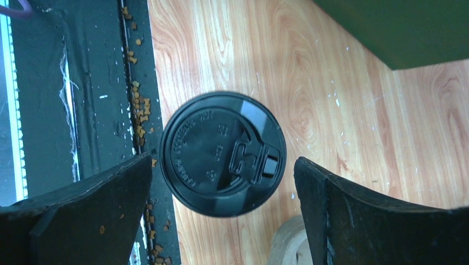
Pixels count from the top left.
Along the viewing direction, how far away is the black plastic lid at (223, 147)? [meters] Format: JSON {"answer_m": 0.159}
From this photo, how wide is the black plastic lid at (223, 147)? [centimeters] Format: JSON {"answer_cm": 8.4}
